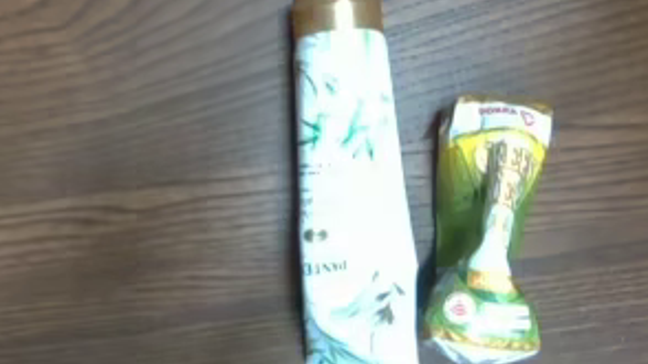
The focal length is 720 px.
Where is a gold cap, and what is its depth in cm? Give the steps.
Position in the image: (333, 7)
Edge pixels: (291, 12), (379, 5)
Size in pixels = sqrt((379 - 291)^2 + (12 - 5)^2) = 88 px
Physical size ≈ 4.7 cm
Distance = focal length * physical size / size in pixels = 720 * 4.7 / 88 = 38.5 cm
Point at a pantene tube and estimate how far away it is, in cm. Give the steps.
Position in the image: (353, 210)
Edge pixels: (300, 193), (401, 187)
Size in pixels = sqrt((401 - 300)^2 + (193 - 187)^2) = 101 px
Physical size ≈ 5.2 cm
Distance = focal length * physical size / size in pixels = 720 * 5.2 / 101 = 37.1 cm
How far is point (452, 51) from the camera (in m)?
0.418
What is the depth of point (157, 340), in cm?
39.5
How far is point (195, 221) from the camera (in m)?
0.403
